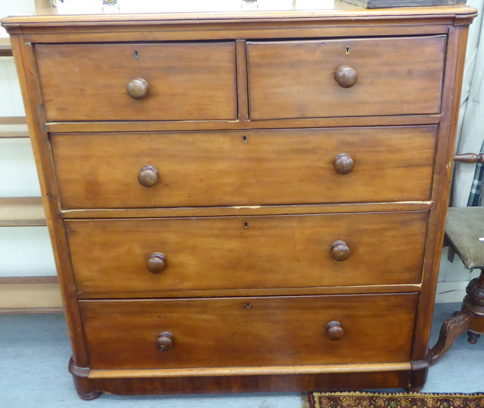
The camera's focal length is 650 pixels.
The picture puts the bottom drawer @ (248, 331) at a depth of 1.9 m.
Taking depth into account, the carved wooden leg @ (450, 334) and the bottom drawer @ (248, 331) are 0.7 m apart.
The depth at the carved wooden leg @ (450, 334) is 2.1 m.
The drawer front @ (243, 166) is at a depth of 1.8 m.
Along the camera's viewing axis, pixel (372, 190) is 1.8 m out.
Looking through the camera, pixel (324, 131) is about 1.7 m away.
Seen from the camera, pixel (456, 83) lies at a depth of 1.7 m.
